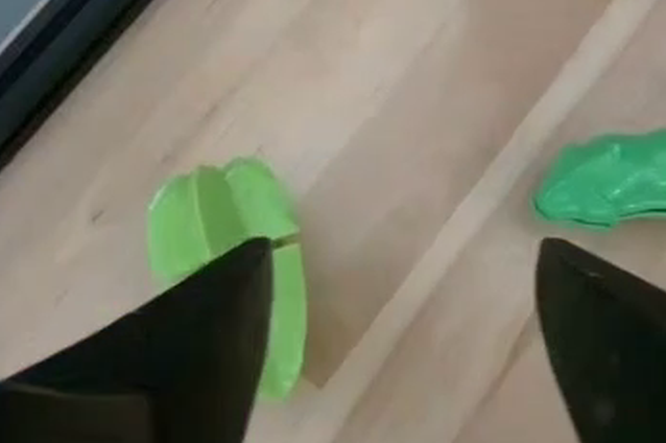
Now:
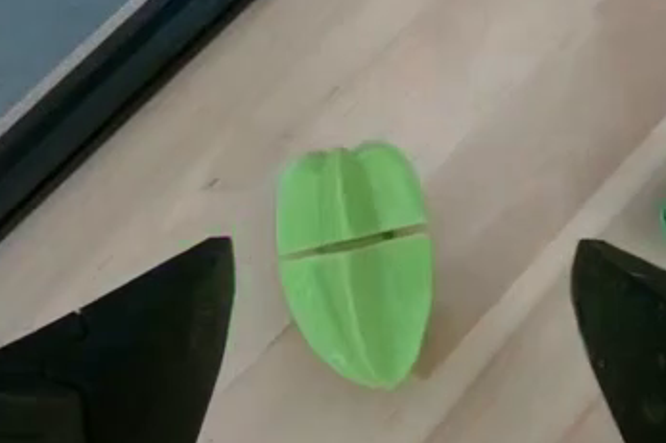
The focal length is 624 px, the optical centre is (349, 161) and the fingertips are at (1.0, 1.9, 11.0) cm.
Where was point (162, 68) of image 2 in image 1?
[36, 107]
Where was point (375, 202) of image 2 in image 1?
[242, 219]
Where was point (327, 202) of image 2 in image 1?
[192, 225]
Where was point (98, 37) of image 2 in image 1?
out of view
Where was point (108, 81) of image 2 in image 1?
out of view
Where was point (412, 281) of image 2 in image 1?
[286, 293]
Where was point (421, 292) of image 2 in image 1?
[297, 304]
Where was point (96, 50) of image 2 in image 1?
out of view
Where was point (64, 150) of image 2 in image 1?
out of view
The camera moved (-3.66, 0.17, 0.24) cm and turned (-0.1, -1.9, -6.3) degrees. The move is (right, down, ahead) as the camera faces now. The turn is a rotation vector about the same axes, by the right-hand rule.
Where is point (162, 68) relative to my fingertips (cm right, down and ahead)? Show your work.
Match in image 1: (36, 107)
Lens distortion: small
With the camera's turn undone = (36, 107) rotated by (0.1, 1.9, 6.3) degrees = (69, 74)
Disparity in x = 69 - 162 = -93 px
Pixels from centre = 69 - 349 = -280 px
Depth = (focal length × move right - pixels from centre × move ahead) / disparity = (624 × (-3.66) - (-280) × 0.24) / (-93) = (-2283.84 - (-67.2)) / (-93) = -2216.64 / (-93) = 23.8 cm
Right of the camera = (x - centre x) × depth / focal length = (162 - 349) × 23.8 / 624 = -7.1 cm
Down from the camera = (y - centre y) × depth / focal length = (68 - 161) × 23.8 / 624 = -3.5 cm
From the fingertips = (right, down, depth) - fingertips = (-7.1, -3.5, 23.8) - (1.0, 1.9, 11.0) = (-8.1, -5.4, 12.8) cm
Would the fingertips close on that exact spot? no
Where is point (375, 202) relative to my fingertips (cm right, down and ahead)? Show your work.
Match in image 1: (242, 219)
Lens distortion: small
With the camera's turn undone = (242, 219) rotated by (0.1, 1.9, 6.3) degrees = (258, 207)
Disparity in x = 258 - 375 = -117 px
Pixels from centre = 258 - 349 = -91 px
Depth = (focal length × move right - pixels from centre × move ahead) / disparity = (624 × (-3.66) - (-91) × 0.24) / (-117) = (-2283.84 - (-21.84)) / (-117) = -2262 / (-117) = 19.3 cm
Right of the camera = (x - centre x) × depth / focal length = (375 - 349) × 19.3 / 624 = 0.8 cm
Down from the camera = (y - centre y) × depth / focal length = (202 - 161) × 19.3 / 624 = 1.3 cm
From the fingertips = (right, down, depth) - fingertips = (0.8, 1.3, 19.3) - (1.0, 1.9, 11.0) = (-0.2, -0.6, 8.3) cm
Would the fingertips close on that exact spot? no
